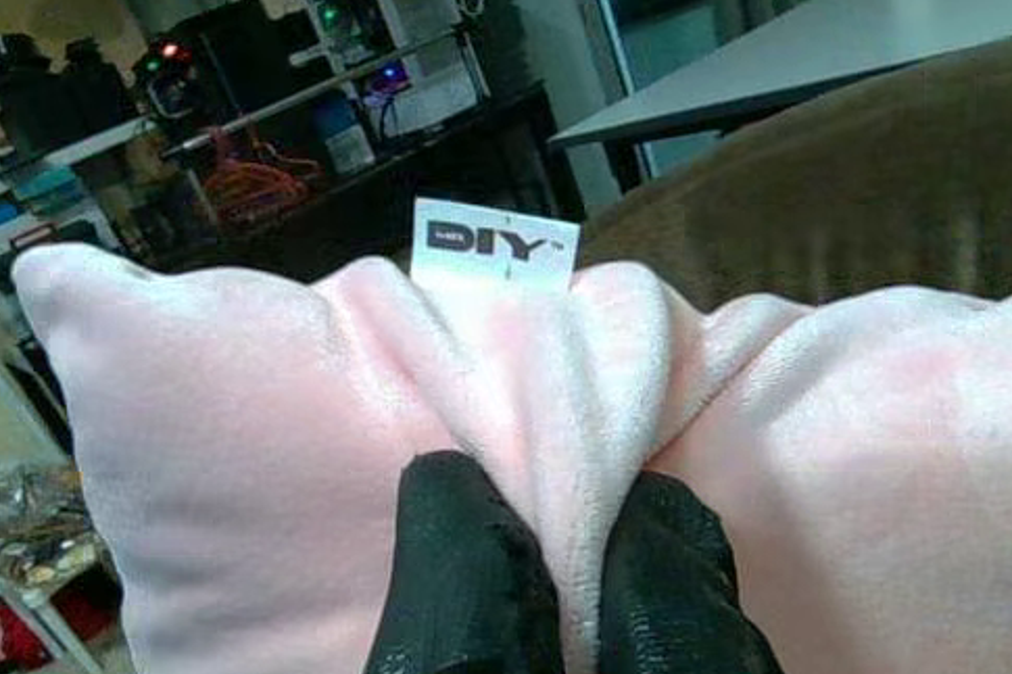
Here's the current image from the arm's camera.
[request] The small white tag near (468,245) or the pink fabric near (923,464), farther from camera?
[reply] The small white tag
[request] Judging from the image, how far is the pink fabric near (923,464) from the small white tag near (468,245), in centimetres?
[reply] 6.9 centimetres
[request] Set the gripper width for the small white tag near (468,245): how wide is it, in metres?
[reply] 0.011 metres
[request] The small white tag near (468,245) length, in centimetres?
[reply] 2.4 centimetres
